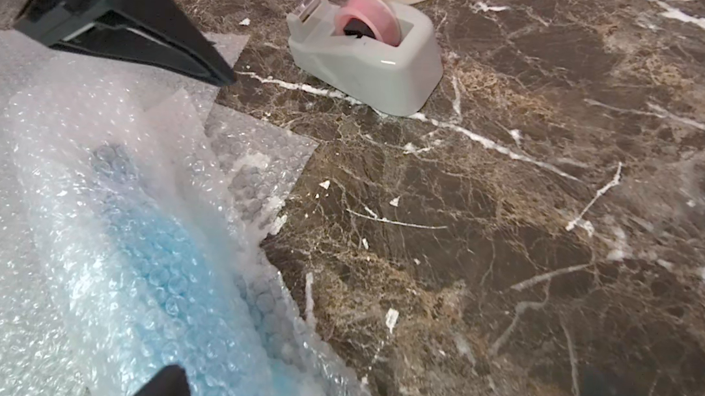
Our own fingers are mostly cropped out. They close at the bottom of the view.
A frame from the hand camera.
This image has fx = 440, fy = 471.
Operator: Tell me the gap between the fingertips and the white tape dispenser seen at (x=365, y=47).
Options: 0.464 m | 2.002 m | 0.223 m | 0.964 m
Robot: 0.223 m
